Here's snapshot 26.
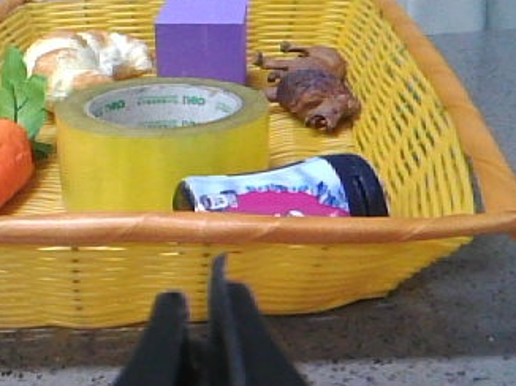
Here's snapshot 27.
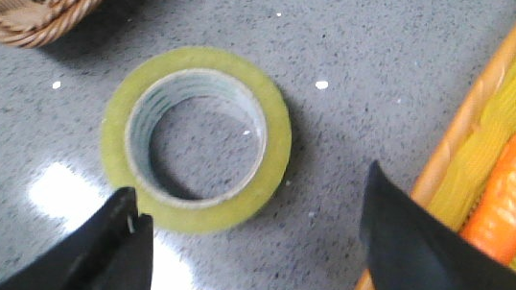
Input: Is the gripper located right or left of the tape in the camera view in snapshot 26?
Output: Right
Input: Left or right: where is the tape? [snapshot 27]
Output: Left
